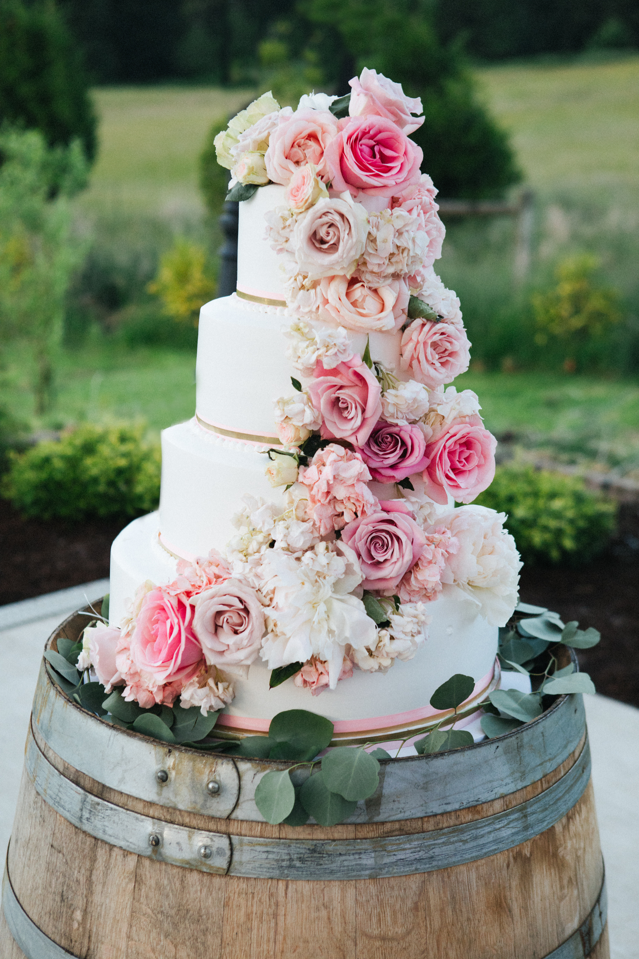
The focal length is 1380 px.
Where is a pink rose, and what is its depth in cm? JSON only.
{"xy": [165, 640], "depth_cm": 127.3}
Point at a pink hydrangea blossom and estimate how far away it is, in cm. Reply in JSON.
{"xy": [336, 488], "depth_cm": 127.3}
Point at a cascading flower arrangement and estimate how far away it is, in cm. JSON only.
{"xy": [336, 433], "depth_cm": 128.0}
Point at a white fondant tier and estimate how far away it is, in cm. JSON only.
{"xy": [351, 694], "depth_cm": 131.4}
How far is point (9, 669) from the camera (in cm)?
249.4
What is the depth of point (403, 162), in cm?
128.9
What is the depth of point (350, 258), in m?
1.268
